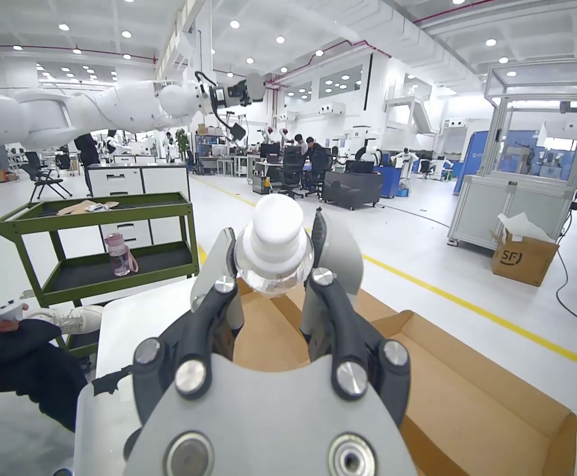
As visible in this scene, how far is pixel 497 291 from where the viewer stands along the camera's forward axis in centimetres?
161.7

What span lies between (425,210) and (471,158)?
1.93 meters

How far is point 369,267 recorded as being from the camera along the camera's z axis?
1936 millimetres

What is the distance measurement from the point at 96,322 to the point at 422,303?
1832mm

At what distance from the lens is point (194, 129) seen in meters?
5.93

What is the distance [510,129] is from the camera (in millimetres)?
1910

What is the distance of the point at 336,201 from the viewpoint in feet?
12.79

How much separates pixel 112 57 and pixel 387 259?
887.8 centimetres

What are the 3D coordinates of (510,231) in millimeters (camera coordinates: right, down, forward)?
(1938, 29, 1685)

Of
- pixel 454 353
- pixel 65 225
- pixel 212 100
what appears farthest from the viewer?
pixel 65 225

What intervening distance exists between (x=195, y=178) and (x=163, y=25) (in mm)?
3739

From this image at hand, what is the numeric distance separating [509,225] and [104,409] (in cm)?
264.3

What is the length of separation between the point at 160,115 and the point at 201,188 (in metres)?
4.56

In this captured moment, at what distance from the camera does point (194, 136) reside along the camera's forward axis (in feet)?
19.44

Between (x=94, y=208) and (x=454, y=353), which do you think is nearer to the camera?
(x=454, y=353)

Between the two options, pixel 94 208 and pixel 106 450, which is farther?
pixel 94 208

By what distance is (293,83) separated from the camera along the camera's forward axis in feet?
21.80

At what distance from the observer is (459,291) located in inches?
64.09

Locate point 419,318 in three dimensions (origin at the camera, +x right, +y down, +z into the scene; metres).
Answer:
(0.329, 0.220, 0.503)

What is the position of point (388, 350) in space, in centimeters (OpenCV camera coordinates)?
(3.4, 3.9, 6.7)

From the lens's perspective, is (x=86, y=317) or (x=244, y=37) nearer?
(x=86, y=317)

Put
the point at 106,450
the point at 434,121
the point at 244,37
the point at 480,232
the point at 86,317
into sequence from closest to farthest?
the point at 106,450, the point at 86,317, the point at 480,232, the point at 244,37, the point at 434,121

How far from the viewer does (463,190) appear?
2217 mm
